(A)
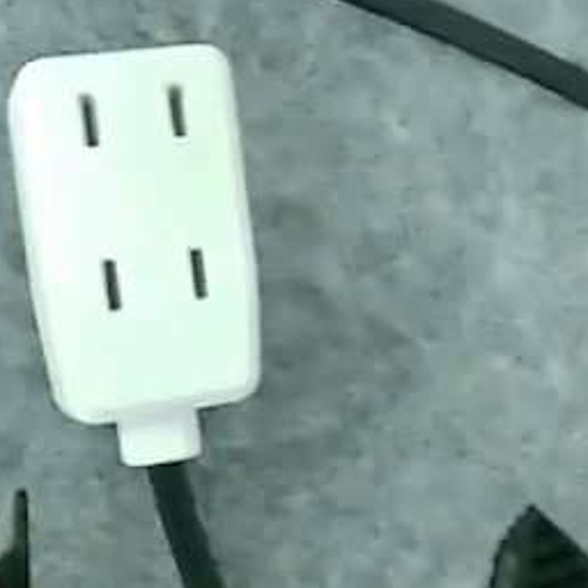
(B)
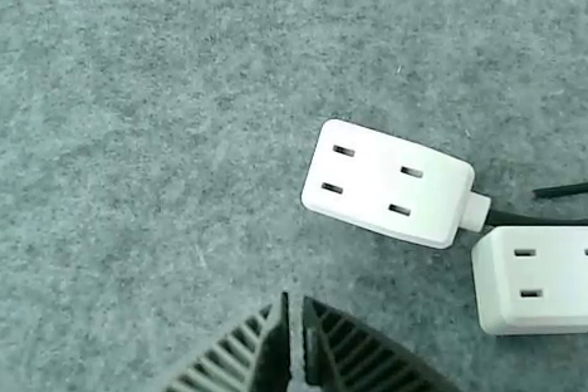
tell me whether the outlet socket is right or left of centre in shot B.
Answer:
right
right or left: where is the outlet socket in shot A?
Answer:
left
